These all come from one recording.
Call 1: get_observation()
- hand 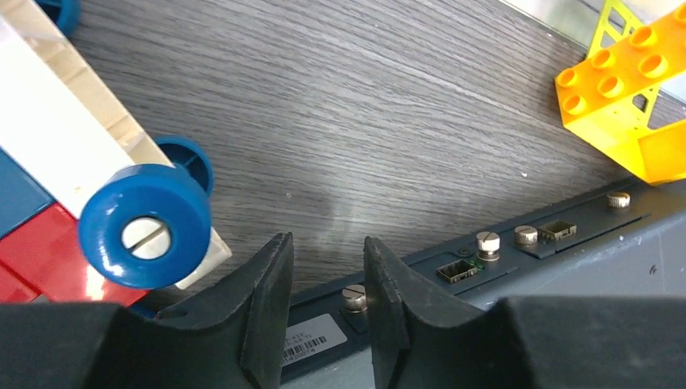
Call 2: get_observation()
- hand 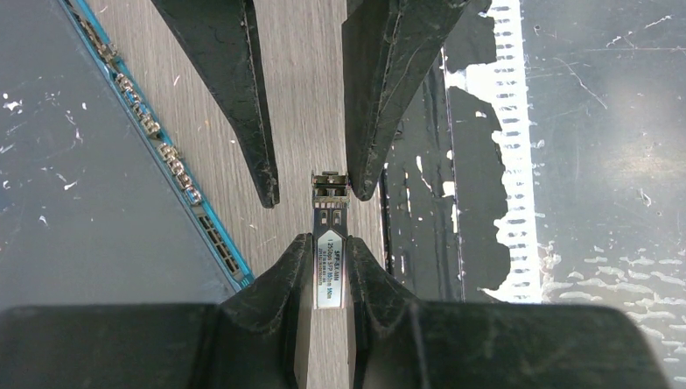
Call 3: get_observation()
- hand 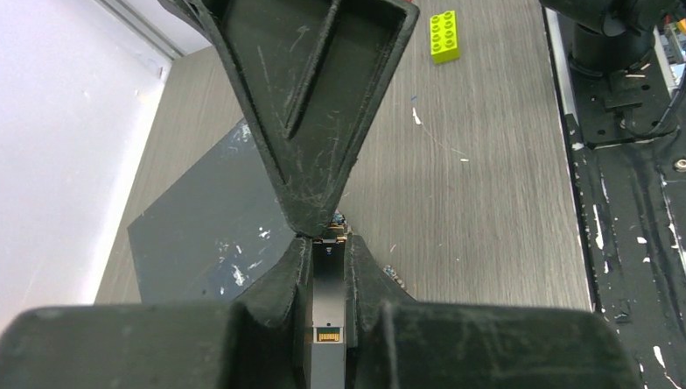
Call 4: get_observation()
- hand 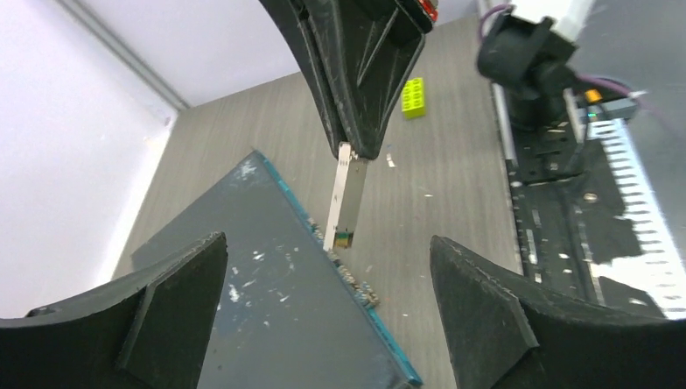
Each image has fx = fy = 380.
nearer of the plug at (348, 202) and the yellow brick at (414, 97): plug
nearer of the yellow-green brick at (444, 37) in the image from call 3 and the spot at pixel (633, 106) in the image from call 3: spot at pixel (633, 106) in the image from call 3
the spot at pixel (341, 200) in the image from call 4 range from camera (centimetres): 18.8
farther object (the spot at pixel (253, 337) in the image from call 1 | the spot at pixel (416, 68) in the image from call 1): spot at pixel (416, 68) in the image from call 1
